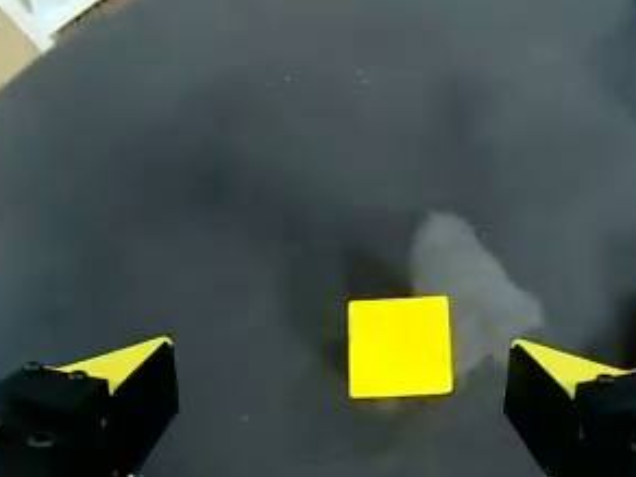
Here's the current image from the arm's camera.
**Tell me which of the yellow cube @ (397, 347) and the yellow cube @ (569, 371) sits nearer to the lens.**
The yellow cube @ (569, 371), by the look of it.

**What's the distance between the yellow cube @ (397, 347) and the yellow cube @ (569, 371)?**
5.4 centimeters or so.

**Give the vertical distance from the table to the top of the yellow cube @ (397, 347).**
Its top is 2.9 centimeters up.

